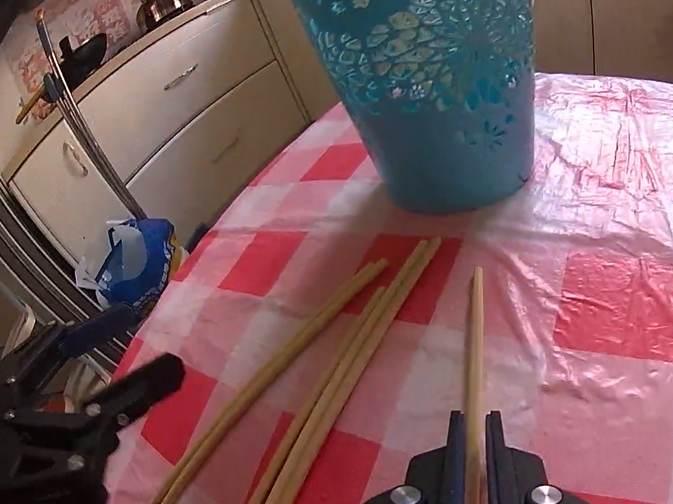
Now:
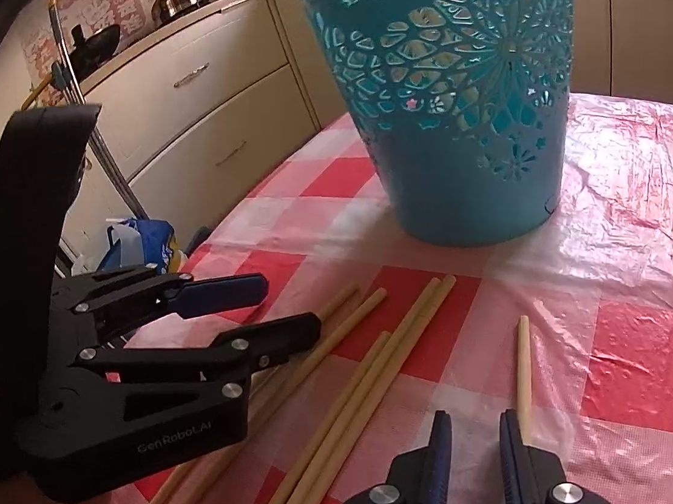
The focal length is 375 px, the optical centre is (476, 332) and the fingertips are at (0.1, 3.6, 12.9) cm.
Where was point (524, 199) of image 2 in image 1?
[498, 169]
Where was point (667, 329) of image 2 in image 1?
[630, 272]
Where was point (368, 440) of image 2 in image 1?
[369, 375]
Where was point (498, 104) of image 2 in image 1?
[469, 87]
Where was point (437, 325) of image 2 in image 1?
[426, 279]
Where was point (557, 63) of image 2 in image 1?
[519, 50]
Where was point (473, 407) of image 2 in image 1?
[459, 344]
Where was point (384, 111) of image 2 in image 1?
[372, 100]
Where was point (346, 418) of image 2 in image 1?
[348, 361]
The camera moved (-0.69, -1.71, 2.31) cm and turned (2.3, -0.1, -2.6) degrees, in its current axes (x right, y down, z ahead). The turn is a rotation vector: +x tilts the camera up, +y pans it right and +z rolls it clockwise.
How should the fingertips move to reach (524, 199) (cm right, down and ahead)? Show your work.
In image 1: (498, 169)
Lens distortion: small
Corrected for the turn = (498, 169) rotated by (-2.3, 0.1, 2.6) degrees = (505, 188)
Shift in x = 505 - 524 = -19 px
Pixels from centre = 505 - 476 = 29 px
Depth = (focal length * move right - pixels from centre * move ahead) / shift = (375 * (-0.69) - 29 * 2.31) / (-19) = (-258.75 - 66.99) / (-19) = -325.74 / (-19) = 17.1 cm
Right of the camera ≈ 2.3 cm
Down from the camera ≈ -6.4 cm
Offset = (right, down, depth) - fingertips = (2.3, -6.4, 17.1) - (0.1, 3.6, 12.9) = (2.2, -10.0, 4.2) cm
Between the fingers? no
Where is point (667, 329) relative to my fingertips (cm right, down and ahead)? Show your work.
In image 1: (630, 272)
Lens distortion: too large to triangulate
Estimated depth ≈ 14.6 cm
Right of the camera ≈ 8.2 cm
Down from the camera ≈ -0.2 cm
Offset = (right, down, depth) - fingertips = (8.2, -0.2, 14.6) - (0.1, 3.6, 12.9) = (8.1, -3.8, 1.7) cm
Between the fingers? no
